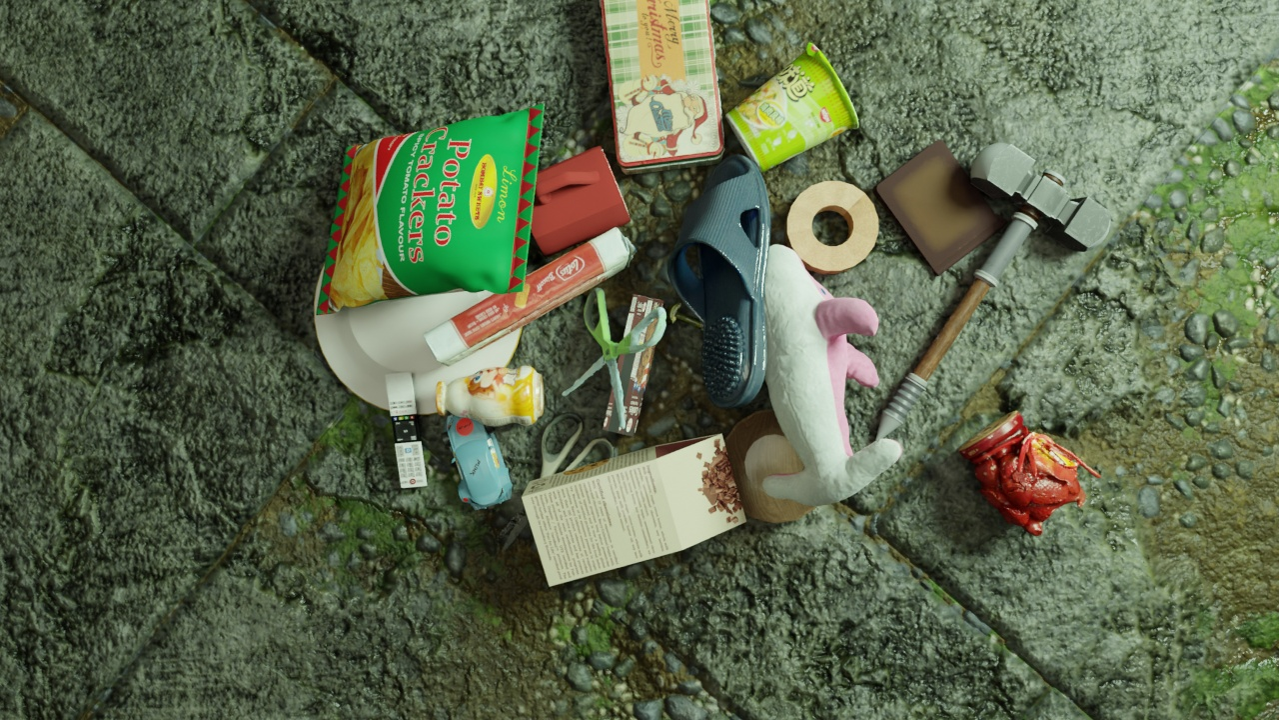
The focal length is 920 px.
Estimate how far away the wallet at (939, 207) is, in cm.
95.9
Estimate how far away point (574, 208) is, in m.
0.888
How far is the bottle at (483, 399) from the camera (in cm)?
95.1
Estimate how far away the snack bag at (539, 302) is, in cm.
93.3
